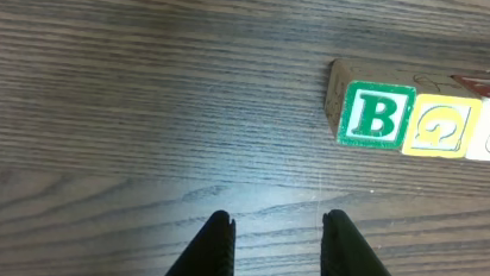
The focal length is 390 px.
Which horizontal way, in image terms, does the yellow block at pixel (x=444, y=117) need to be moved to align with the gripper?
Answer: left
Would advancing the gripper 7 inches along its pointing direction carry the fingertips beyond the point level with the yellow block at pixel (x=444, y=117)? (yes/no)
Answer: yes
